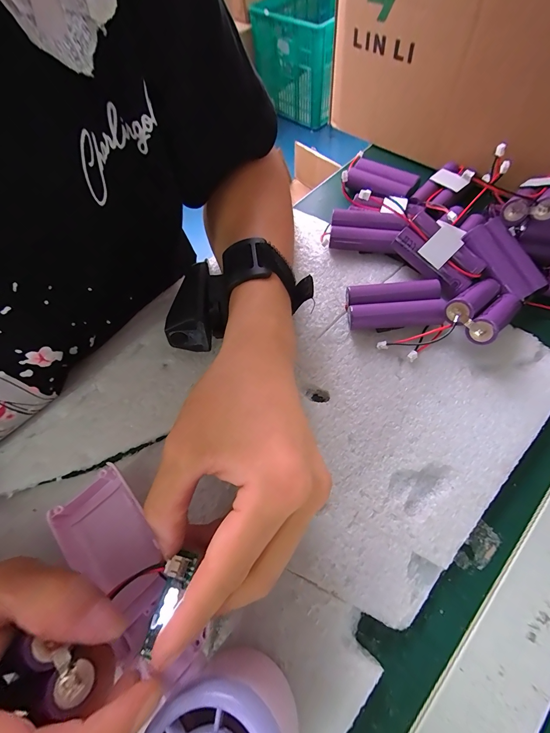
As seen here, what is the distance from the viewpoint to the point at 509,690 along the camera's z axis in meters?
0.150

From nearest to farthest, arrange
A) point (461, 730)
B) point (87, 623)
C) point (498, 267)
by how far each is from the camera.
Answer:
1. point (87, 623)
2. point (461, 730)
3. point (498, 267)

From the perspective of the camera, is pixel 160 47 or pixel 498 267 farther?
pixel 498 267

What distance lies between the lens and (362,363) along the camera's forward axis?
0.735 ft

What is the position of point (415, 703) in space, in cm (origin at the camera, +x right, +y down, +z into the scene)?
(6.9, 16.7, 15.2)

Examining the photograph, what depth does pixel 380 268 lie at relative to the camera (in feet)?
0.858

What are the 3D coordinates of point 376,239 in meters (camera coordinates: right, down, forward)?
(0.087, -0.109, 0.264)

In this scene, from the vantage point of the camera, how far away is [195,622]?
112mm

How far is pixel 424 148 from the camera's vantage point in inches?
12.38

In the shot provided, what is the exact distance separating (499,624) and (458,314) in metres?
0.175

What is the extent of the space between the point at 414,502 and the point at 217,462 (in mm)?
127

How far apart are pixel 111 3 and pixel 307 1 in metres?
2.145

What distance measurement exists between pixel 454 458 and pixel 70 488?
24.7 centimetres

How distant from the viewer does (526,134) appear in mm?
280

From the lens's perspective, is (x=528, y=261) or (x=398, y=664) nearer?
(x=398, y=664)

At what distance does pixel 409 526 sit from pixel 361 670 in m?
0.071

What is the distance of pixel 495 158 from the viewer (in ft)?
0.835

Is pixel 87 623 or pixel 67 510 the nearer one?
pixel 87 623

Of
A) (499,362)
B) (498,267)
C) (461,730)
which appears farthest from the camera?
(498,267)

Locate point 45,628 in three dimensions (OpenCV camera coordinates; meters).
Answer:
(-0.087, 0.099, 0.116)

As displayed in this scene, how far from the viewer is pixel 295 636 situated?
0.520ft

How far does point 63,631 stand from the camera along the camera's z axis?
116mm

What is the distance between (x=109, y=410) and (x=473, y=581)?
0.244 metres
